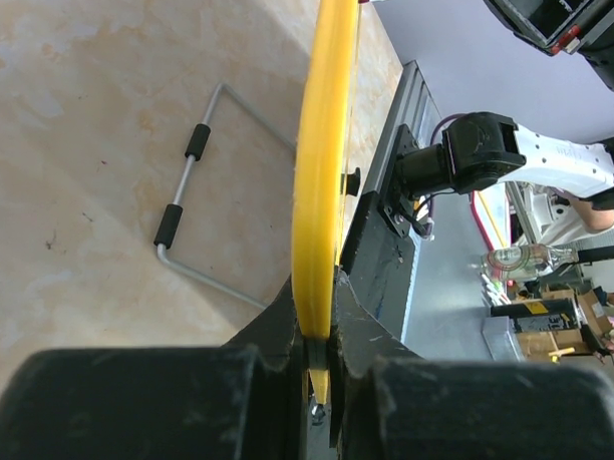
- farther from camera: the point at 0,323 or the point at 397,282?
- The farther one is the point at 397,282.
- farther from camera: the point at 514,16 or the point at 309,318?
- The farther one is the point at 514,16.
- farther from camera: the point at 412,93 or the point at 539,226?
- The farther one is the point at 539,226.
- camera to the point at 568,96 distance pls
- It's about 28.3 inches away.
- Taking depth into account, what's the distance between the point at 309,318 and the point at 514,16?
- approx 11.1 inches
